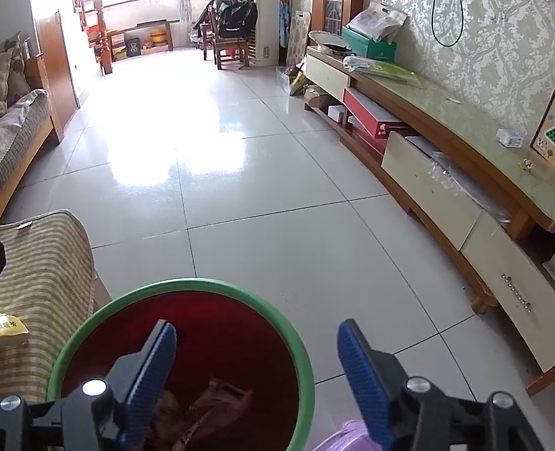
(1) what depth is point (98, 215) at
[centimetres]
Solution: 104.6 cm.
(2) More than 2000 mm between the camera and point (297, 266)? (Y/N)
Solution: N.
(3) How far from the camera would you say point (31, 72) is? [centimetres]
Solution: 117.9 cm.
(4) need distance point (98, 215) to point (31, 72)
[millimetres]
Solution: 1104 mm.
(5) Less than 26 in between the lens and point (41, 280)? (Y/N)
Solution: Y.
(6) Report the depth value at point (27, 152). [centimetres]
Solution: 109.9 cm.
